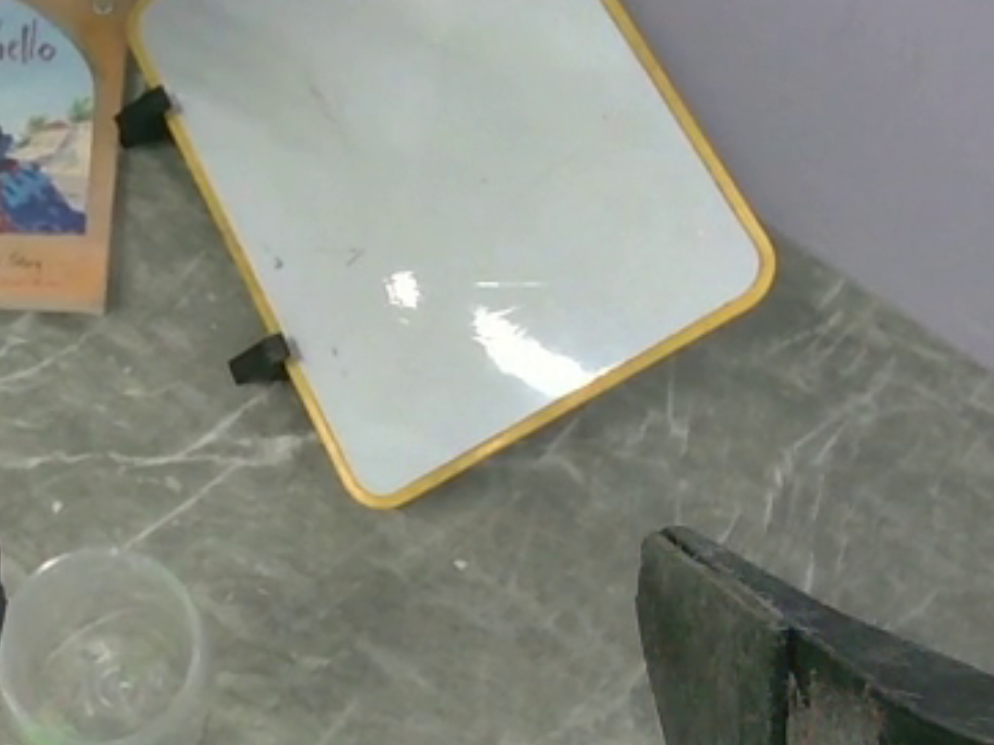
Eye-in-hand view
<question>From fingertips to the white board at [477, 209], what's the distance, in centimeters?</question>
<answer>35.6 cm.</answer>
